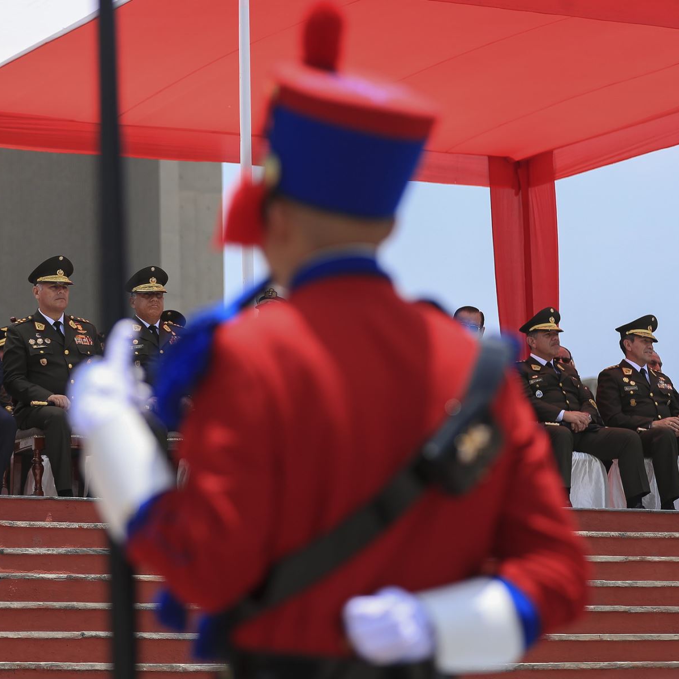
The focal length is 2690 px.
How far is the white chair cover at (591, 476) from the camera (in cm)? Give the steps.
Endpoints: (588, 454), (588, 508)
Physical span ≈ 29.7 cm
Span in pixels = 508 - 454 = 54 px
Distance = focal length * physical span / span in pixels = 2690 * 29.7 / 54 = 1479.5 cm
